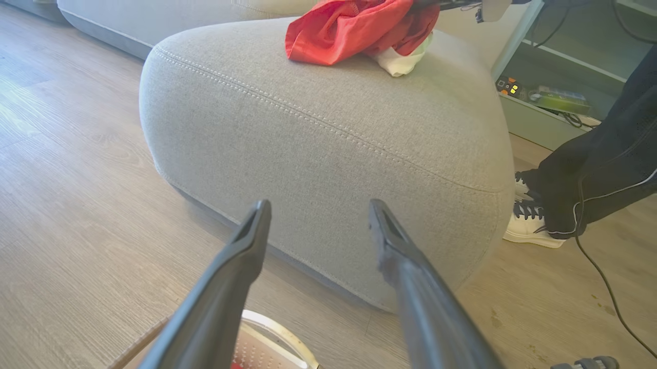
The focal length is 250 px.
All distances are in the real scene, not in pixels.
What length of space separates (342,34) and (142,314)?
534 millimetres

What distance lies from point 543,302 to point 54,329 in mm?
989

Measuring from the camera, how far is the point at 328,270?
0.38 meters

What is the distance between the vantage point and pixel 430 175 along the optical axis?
0.882 ft

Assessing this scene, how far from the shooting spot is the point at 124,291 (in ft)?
1.36

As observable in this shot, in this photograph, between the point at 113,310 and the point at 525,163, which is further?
the point at 525,163

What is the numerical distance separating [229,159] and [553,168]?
889 millimetres

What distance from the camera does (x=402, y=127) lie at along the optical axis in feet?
0.95

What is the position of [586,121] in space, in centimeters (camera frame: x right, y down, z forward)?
(140.2, -30.2, 128.5)

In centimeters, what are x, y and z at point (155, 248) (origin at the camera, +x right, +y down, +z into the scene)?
(-33.7, 14.1, 48.5)

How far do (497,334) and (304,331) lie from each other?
401 millimetres

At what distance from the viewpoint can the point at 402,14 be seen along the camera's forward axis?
0.33m

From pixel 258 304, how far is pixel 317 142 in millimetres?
337

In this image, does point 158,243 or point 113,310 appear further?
point 158,243

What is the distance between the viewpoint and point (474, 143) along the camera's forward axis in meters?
0.29

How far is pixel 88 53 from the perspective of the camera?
0.99 m

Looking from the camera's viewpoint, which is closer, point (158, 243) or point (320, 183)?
point (320, 183)

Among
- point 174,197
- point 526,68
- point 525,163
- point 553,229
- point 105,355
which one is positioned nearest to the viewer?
point 105,355

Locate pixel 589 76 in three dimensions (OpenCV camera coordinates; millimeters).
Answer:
(1387, -533, 1246)

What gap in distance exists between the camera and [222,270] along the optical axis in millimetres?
77

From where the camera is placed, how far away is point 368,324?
0.47 meters

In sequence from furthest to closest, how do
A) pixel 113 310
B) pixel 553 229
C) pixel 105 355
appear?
pixel 553 229, pixel 113 310, pixel 105 355

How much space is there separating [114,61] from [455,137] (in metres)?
1.30
